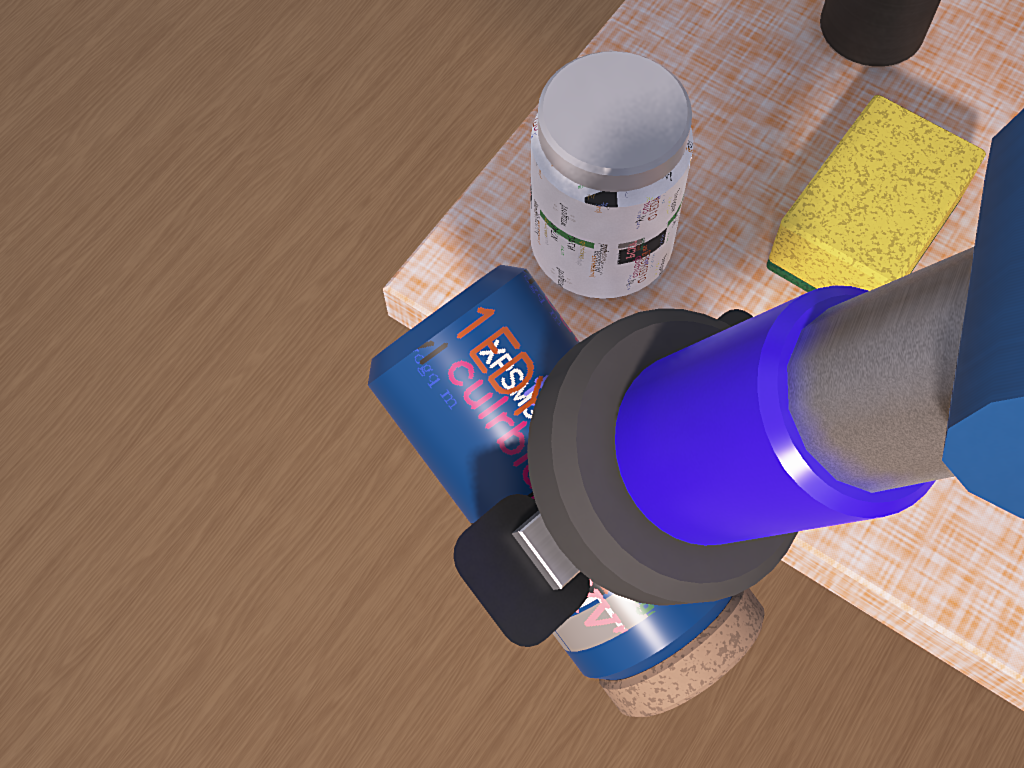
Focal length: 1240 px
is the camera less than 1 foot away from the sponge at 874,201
no
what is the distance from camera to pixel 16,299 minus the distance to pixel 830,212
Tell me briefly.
Something like 3.4 feet.
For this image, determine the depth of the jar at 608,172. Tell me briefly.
Approximately 1.6 feet.
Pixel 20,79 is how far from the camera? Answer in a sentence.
The depth is 5.7 feet.
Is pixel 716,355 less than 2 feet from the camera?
yes
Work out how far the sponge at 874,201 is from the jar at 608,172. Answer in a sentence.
It's about 0.5 feet.
